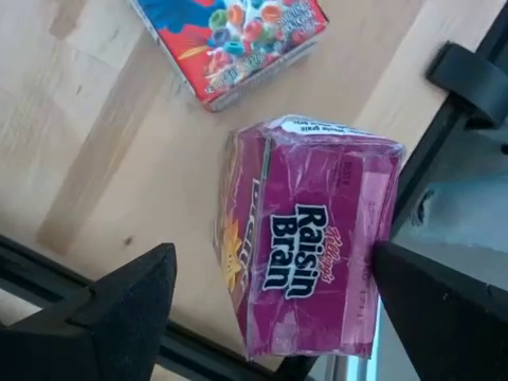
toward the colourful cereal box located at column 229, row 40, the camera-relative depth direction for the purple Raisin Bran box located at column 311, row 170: farther
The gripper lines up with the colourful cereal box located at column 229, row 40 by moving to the left.
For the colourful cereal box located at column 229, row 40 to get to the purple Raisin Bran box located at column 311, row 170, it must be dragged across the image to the right.
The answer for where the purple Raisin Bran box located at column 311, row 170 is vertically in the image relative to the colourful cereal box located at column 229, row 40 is down.
